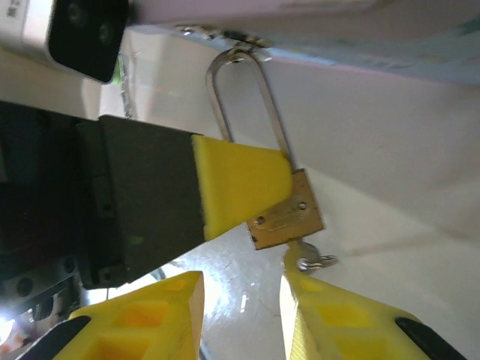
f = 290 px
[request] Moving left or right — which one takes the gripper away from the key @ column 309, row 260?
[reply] left
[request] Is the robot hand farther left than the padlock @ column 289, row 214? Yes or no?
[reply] yes
